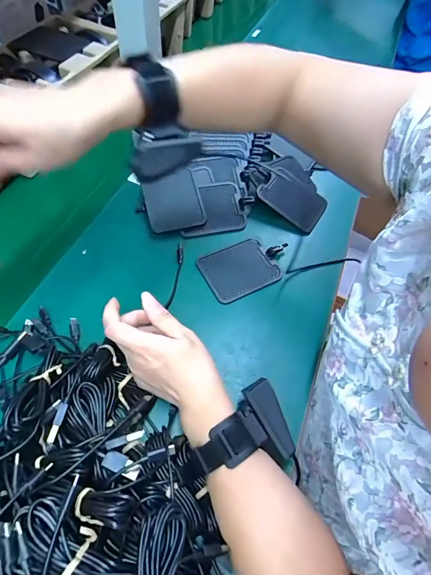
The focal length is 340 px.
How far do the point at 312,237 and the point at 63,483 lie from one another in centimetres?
43.8

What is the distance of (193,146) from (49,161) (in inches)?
5.05

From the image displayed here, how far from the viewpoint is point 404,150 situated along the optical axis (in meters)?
0.24

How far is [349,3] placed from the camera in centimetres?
93.9

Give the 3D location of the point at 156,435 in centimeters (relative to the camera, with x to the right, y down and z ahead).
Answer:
(-5.6, 14.1, 32.2)

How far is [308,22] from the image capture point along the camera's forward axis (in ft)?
3.29

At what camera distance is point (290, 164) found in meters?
0.54

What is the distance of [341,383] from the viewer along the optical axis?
294 millimetres

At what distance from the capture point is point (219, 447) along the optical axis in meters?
0.28

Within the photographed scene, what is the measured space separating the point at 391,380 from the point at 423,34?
1.11 m

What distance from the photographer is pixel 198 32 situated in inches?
34.45

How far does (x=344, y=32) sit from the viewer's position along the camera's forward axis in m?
1.02

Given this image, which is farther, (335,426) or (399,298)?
(335,426)

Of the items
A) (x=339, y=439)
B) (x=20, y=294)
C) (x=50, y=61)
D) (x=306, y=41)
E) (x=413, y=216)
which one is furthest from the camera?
(x=306, y=41)

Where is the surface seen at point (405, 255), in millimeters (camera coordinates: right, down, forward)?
(133, -23, 236)

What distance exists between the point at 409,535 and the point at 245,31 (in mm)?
1206

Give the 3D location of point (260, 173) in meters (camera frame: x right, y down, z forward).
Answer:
(0.067, -0.170, 0.506)

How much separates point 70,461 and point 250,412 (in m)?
0.16

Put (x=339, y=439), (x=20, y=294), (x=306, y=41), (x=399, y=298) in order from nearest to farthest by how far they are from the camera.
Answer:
(x=399, y=298), (x=339, y=439), (x=20, y=294), (x=306, y=41)

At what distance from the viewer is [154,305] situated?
326 mm

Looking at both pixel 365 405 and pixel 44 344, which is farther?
pixel 44 344

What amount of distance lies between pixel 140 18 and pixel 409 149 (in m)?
0.32

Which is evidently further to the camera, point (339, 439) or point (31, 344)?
point (31, 344)
